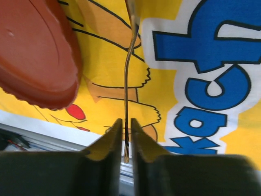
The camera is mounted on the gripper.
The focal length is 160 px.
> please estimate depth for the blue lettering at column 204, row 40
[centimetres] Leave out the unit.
9.8
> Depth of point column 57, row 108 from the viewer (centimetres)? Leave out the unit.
18.7
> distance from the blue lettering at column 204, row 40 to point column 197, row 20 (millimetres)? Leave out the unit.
14
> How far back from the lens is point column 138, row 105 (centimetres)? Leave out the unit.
16.4
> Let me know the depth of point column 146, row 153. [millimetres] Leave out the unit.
73
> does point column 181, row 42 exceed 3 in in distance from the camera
Yes.
